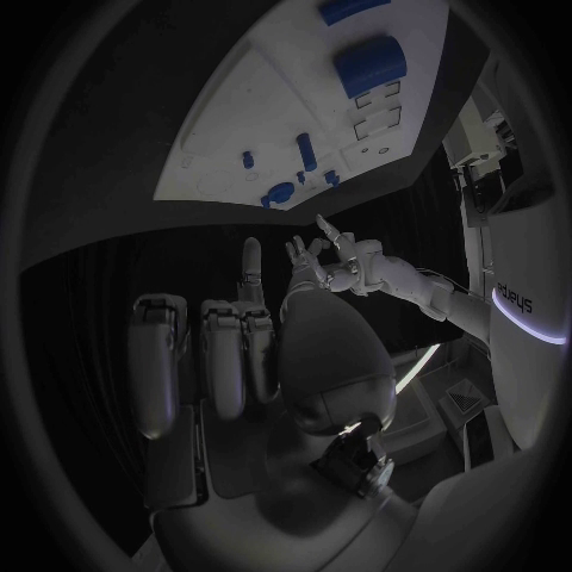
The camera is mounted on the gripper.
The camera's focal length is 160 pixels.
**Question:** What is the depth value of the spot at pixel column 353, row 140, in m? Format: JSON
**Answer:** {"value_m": 0.208}

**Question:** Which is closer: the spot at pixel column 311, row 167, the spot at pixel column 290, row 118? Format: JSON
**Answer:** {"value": "spot at pixel column 290, row 118"}

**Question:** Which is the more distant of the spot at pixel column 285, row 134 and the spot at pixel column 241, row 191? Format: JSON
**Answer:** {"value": "spot at pixel column 241, row 191"}

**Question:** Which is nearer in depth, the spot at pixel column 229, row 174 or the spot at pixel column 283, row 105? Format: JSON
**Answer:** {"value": "spot at pixel column 283, row 105"}

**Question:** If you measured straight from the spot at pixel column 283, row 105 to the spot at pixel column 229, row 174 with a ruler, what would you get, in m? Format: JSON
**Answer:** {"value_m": 0.131}

